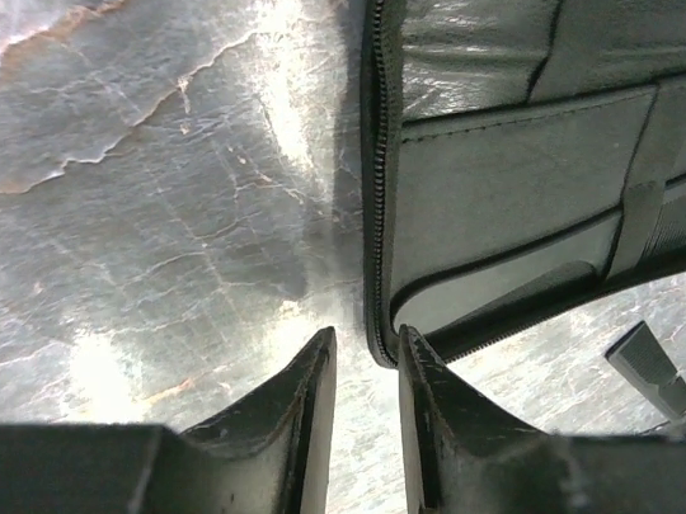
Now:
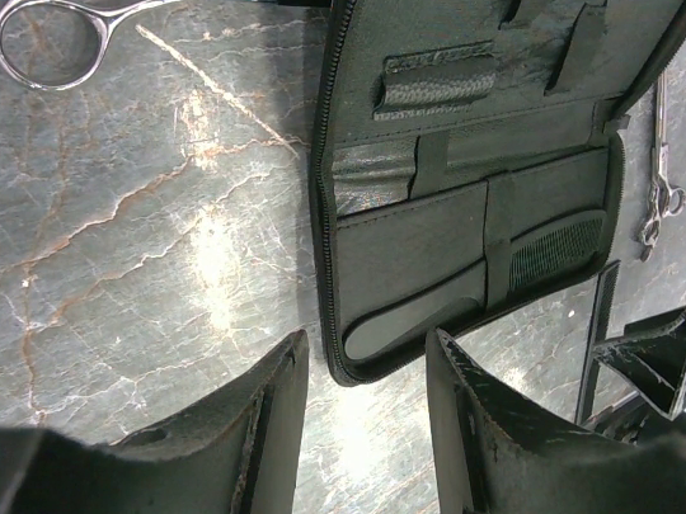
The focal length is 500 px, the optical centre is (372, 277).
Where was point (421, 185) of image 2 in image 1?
[551, 80]
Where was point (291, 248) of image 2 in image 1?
[325, 165]
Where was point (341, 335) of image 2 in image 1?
[389, 303]
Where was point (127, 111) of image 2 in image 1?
out of view
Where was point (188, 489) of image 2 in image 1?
on the gripper
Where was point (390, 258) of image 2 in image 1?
[481, 196]
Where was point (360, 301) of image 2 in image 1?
[424, 256]
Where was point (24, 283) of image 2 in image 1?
out of view
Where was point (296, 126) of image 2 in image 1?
out of view
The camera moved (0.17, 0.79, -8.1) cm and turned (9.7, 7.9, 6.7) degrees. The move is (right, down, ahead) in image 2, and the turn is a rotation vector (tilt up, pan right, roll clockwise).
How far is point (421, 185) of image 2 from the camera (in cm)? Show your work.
Same point in image 1: (551, 80)
Lens distortion: small
Without the rotation = (551, 80) rotated by (-9.7, -7.9, -6.7) degrees = (452, 164)
Parallax in x = 452 - 421 = 31 px
Pixels from centre = 452 - 372 = 80 px
Depth = (focal length × move right - pixels from centre × move ahead) / parallax = (500 × 0.17 - 80 × (-8.1)) / 31 = (85 - (-648)) / 31 = 733 / 31 = 23.6 cm
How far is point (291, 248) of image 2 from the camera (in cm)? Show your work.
Same point in image 1: (325, 165)
Lens distortion: small
Without the rotation = (325, 165) rotated by (-9.7, -7.9, -6.7) degrees = (248, 260)
Parallax in x = 248 - 291 = -43 px
Pixels from centre = 248 - 372 = -124 px
Depth = (focal length × move right - pixels from centre × move ahead) / parallax = (500 × 0.17 - (-124) × (-8.1)) / (-43) = (85 - 1004.4) / (-43) = -919.4 / (-43) = 21.4 cm
